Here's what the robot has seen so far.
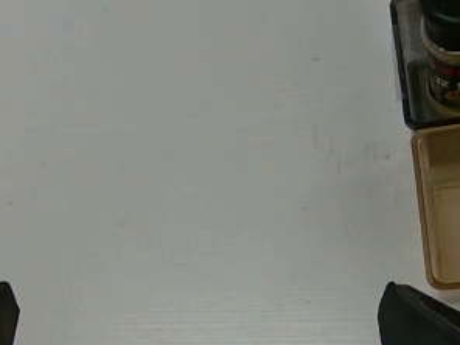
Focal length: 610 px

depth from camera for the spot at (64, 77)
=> 475 millimetres
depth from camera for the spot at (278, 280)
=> 370 millimetres
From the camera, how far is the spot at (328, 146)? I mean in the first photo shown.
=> 391 millimetres
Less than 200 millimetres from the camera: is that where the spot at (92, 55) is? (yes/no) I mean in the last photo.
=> no
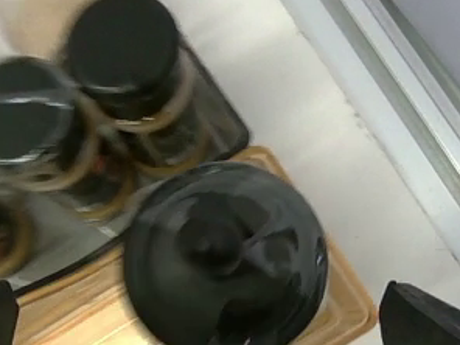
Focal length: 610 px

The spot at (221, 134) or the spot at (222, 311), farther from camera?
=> the spot at (221, 134)
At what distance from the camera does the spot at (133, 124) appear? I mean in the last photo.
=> 220 millimetres
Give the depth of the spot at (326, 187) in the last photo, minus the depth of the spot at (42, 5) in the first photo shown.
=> -213 millimetres
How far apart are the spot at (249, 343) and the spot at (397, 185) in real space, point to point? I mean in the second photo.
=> 149 millimetres
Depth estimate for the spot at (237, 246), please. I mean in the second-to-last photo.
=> 386 millimetres
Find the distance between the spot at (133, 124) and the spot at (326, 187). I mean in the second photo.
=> 114 millimetres
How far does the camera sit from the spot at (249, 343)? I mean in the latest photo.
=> 171 millimetres
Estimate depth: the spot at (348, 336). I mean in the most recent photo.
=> 216 millimetres
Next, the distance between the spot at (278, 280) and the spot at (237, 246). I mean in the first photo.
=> 35 millimetres
